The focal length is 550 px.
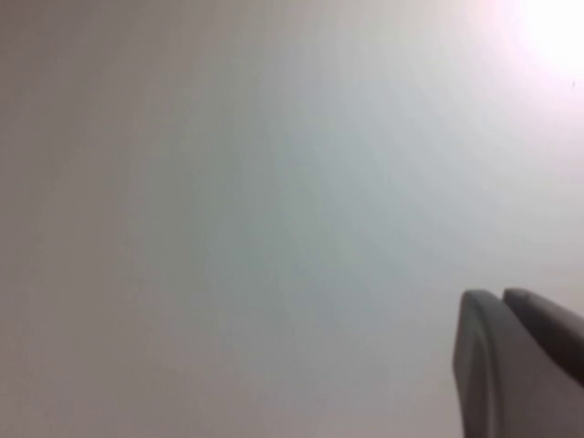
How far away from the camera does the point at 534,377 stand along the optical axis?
8.0 cm

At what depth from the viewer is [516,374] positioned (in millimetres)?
81

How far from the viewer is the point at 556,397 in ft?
0.24

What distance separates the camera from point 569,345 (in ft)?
0.30

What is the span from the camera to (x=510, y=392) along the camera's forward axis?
0.249ft

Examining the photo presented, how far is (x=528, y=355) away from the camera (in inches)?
3.42

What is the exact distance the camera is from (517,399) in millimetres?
74
